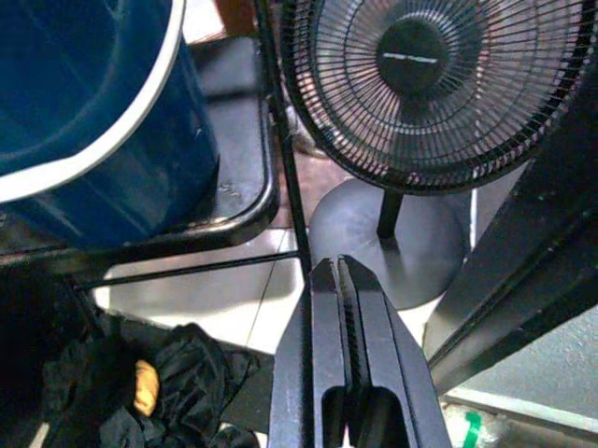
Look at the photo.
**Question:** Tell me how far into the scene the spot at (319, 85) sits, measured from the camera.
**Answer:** 48.0 centimetres

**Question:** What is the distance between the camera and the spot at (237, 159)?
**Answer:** 47.7 centimetres

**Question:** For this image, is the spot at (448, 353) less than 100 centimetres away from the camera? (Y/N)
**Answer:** Y

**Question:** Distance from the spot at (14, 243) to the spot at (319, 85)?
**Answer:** 41.8 centimetres

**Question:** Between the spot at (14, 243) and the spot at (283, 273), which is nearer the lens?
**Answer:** The spot at (14, 243)

